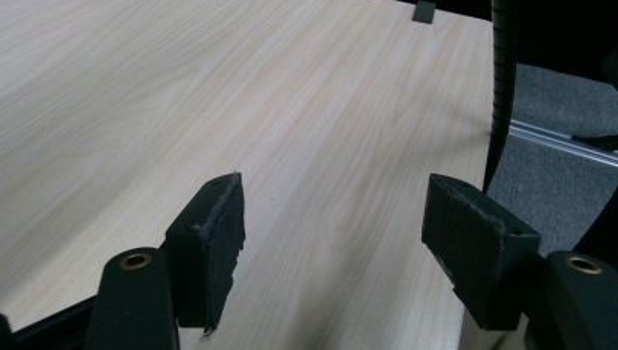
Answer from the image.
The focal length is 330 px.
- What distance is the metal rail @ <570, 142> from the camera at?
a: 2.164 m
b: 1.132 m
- b
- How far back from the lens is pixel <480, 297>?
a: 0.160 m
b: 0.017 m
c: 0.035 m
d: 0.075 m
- d
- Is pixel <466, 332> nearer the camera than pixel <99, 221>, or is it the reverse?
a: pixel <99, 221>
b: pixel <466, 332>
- b
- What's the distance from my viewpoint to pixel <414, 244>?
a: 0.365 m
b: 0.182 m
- b
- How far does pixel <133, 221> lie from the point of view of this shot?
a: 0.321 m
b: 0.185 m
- b
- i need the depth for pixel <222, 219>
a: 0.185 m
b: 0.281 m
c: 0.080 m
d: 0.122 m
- c
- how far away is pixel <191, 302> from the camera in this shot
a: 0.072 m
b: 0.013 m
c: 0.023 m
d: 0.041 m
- a
